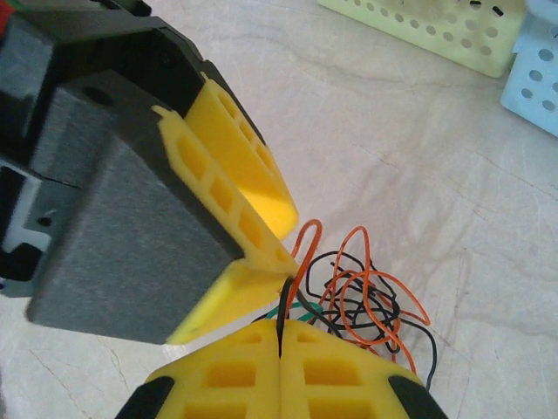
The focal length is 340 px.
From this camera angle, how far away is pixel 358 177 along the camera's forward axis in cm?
24.8

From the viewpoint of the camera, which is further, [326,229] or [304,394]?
[326,229]

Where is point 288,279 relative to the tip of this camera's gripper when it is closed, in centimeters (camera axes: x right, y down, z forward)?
(0.2, -1.6, 0.1)

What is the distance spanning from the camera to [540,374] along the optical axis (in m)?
0.174

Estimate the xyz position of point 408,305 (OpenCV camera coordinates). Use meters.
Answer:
(0.080, 0.057, 0.204)

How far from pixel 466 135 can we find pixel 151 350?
266 millimetres

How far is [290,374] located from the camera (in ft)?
0.212

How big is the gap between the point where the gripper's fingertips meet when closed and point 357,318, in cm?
12.8

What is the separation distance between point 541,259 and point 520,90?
0.347 ft

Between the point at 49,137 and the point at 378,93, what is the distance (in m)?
0.258

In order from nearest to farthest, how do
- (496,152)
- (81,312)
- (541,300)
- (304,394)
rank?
(304,394) → (81,312) → (541,300) → (496,152)

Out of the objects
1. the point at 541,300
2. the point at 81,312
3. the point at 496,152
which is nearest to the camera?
the point at 81,312

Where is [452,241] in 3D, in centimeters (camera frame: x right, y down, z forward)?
(11.1, 1.9, 21.2)

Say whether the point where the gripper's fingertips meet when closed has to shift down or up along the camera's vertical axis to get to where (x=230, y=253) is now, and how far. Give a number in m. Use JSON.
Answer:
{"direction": "up", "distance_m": 0.026}

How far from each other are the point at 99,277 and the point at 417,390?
67 millimetres

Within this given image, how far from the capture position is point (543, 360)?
0.176 meters

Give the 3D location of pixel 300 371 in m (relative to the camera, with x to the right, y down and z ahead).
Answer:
(0.005, 0.031, 0.066)

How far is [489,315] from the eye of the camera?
0.190m

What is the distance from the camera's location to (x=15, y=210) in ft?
0.237

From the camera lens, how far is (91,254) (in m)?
0.072

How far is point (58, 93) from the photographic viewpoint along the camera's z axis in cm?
6.1

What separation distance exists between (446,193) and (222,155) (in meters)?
0.168

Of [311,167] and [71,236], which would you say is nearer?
[71,236]

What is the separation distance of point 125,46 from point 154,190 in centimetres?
5.1

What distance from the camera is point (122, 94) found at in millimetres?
74

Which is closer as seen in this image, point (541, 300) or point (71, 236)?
point (71, 236)

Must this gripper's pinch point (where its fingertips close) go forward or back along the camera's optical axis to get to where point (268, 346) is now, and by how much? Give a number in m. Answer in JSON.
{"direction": "back", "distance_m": 0.018}
